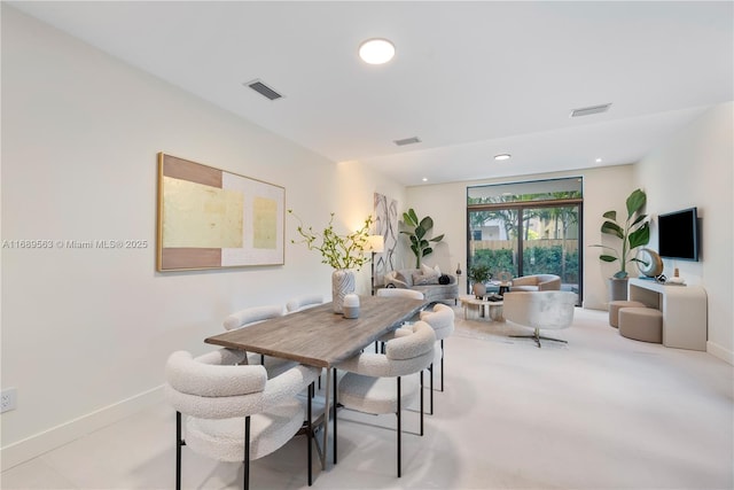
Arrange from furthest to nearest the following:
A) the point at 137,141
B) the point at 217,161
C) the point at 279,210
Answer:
the point at 279,210 → the point at 217,161 → the point at 137,141

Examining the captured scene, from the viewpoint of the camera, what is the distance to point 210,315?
2.73 metres

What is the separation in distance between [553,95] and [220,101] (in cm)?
287

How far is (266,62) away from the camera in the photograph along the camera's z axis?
6.95ft

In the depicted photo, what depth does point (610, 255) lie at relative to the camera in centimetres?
593

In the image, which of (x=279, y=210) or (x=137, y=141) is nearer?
(x=137, y=141)

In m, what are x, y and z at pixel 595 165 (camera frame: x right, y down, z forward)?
(4.41, -1.53, 5.81)

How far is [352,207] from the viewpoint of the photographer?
5.12m

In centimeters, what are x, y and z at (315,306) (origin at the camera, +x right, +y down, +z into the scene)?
(-44, 53, 260)

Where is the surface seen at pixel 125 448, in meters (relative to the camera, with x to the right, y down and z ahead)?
(-1.47, 1.23, 1.83)

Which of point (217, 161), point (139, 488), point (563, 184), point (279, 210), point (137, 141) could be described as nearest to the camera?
point (139, 488)

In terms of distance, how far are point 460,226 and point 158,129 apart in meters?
6.22

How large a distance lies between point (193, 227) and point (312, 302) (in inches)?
47.3

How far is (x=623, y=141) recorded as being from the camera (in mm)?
4461

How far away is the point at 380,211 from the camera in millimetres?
6125

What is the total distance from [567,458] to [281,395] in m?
1.72

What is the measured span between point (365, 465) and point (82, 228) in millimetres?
2271

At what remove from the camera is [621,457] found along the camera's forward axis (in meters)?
1.76

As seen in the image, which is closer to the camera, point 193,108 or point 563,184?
point 193,108

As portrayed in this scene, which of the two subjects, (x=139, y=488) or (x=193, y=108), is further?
(x=193, y=108)

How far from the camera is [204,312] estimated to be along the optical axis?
268 cm

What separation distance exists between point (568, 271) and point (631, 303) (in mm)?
1935

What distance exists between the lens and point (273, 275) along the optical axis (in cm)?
343
